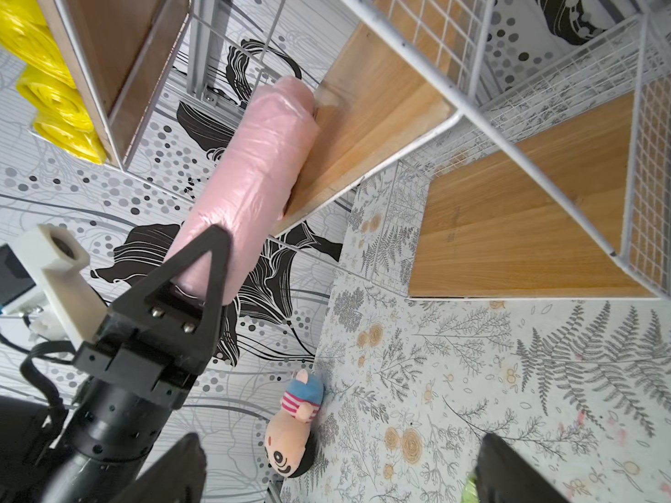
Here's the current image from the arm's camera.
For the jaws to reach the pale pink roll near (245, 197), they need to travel 7 centimeters left, 3 centimeters up and 17 centimeters forward.
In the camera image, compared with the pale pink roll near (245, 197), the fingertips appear lower.
